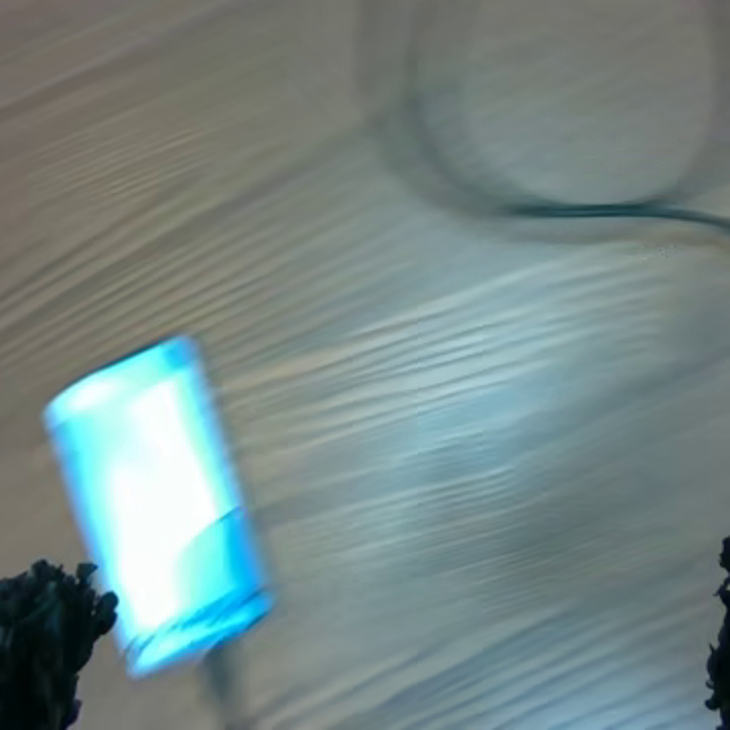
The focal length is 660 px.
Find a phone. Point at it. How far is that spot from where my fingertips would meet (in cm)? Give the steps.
Where the fingertips would meet: at (410, 604), depth ≈ 9.5 cm
Phone: at (130, 422), depth ≈ 35.7 cm
Forward = object depth − fingertip depth = 35.7 − 9.5 = 26.2 cm
Right of the fingertips ≈ -15.3 cm
Down from the fingertips ≈ -0.2 cm
Distance = √(forward² + right² + down²) = √(26.2² + (-15.3)² + (-0.2)²) = 30.3 cm
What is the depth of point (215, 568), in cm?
34.2
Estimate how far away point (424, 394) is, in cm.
34.2
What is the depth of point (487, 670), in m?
0.321
